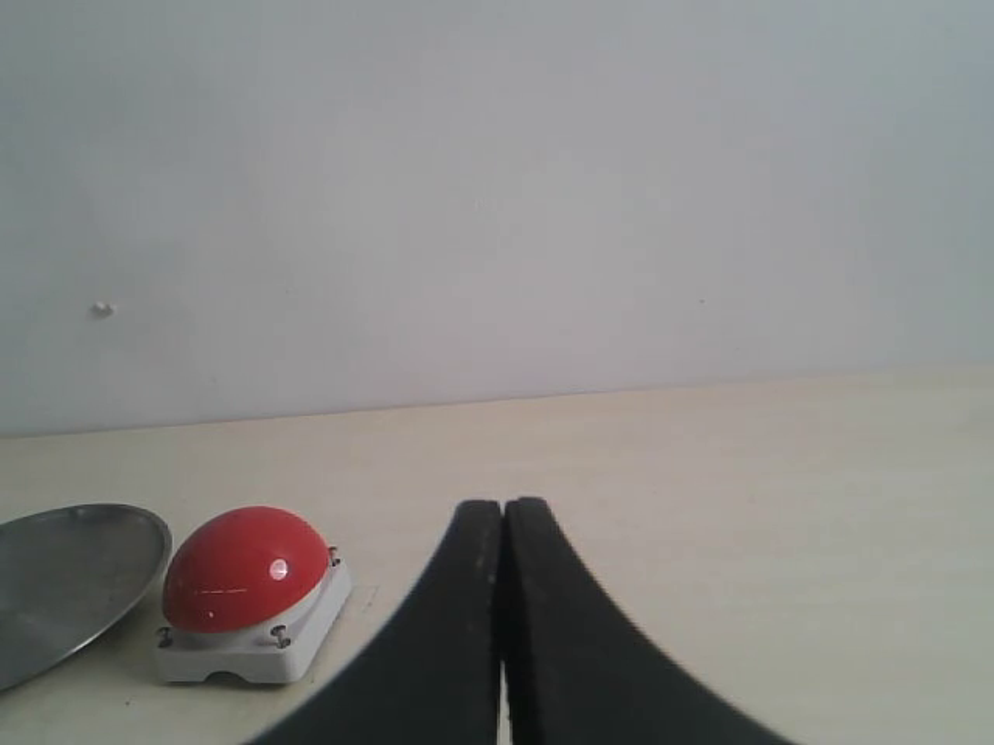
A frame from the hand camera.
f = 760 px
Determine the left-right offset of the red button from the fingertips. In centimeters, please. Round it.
left by 13
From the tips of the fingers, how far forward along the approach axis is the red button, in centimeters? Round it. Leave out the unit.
25
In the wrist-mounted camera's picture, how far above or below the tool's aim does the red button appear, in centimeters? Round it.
down by 18
